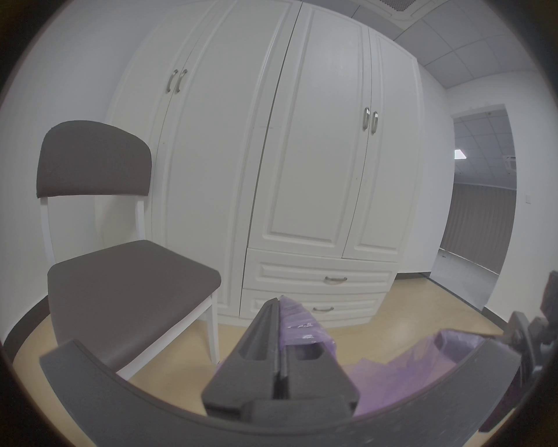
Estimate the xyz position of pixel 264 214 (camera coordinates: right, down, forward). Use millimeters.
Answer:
(-49, -33, 537)

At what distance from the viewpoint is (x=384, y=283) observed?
677mm

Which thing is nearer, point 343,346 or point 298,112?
point 298,112

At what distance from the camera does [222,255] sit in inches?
21.80

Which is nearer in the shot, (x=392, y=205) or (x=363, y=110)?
(x=363, y=110)

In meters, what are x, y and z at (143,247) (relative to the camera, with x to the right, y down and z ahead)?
(-0.424, 0.072, 0.370)

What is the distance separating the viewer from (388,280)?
2.220 ft

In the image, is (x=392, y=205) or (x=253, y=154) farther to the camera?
(x=392, y=205)

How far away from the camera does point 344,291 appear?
0.65 m

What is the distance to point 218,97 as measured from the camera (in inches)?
16.59

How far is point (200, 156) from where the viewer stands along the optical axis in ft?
1.52

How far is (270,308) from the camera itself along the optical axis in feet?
0.26

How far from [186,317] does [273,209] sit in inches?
16.40

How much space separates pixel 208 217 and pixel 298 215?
1.082 feet

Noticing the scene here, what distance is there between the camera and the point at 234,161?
483mm

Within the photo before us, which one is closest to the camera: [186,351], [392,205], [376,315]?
[186,351]

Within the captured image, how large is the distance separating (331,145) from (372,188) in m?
0.25

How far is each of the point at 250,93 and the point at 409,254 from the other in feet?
6.57

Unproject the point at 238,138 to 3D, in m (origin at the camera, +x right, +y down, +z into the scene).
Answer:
(-0.139, -0.295, 0.466)

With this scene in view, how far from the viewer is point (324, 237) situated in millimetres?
584

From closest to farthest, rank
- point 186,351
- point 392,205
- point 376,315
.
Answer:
point 186,351, point 392,205, point 376,315

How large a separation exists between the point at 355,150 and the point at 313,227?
35.1 cm

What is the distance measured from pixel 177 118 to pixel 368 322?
1.45 meters
